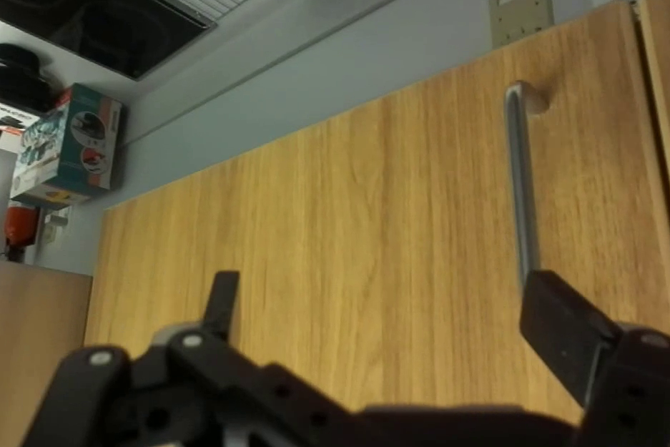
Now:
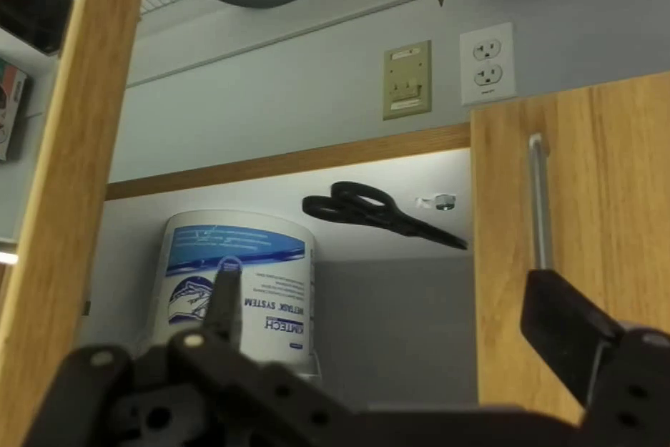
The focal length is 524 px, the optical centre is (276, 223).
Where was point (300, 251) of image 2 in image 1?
hidden
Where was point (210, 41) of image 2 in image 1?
[290, 32]
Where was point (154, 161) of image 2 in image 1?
hidden
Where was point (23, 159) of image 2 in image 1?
[127, 186]
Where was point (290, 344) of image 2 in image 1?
hidden
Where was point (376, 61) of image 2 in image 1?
[480, 12]
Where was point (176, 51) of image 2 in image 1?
[257, 50]
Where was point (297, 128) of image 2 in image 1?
hidden
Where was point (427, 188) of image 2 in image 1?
hidden
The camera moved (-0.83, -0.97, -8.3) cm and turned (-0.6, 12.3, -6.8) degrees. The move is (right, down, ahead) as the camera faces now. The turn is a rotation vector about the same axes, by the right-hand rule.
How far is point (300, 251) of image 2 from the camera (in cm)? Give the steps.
Match in image 1: hidden, so can't triangulate
Depth ~ 47.2 cm
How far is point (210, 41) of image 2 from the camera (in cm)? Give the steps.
Match in image 1: (290, 32)
Lens distortion: small
Corrected for the turn = (290, 32) rotated by (0.6, -12.3, 6.8) degrees = (200, 20)
Disparity in y = 20 - 41 = -21 px
Pixels from centre = 20 - 223 = -203 px
Depth = (focal length * move down - pixels from centre * move ahead) / disparity = (524 * (-0.97) - (-203) * (-8.3)) / (-21) = (-508.28 - 1684.9) / (-21) = -2193.18 / (-21) = 104.4 cm
